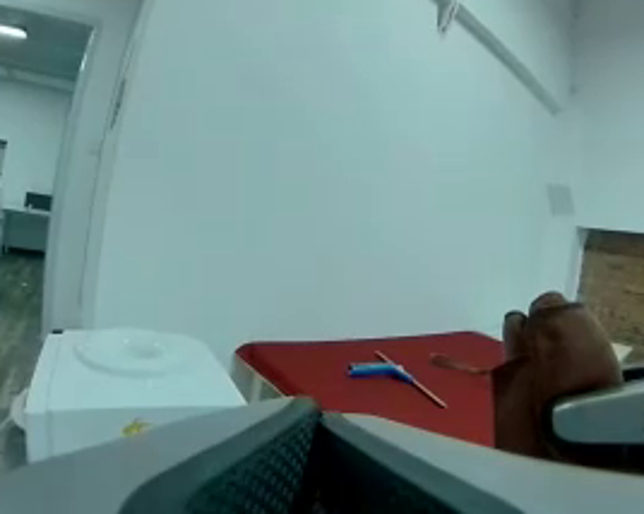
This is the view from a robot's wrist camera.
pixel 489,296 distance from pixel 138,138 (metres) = 1.64
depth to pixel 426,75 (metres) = 1.25
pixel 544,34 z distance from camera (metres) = 1.69
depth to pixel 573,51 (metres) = 1.97
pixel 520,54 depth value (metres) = 1.54
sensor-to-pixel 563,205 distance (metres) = 1.93
